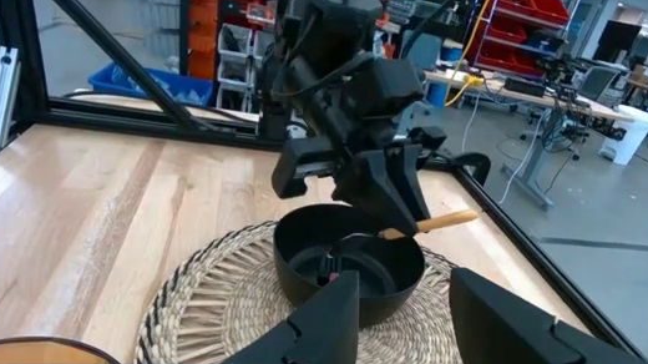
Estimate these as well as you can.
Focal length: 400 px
Question: how far the black bowl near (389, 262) from gripper fingers
Answer: 36.6 centimeters

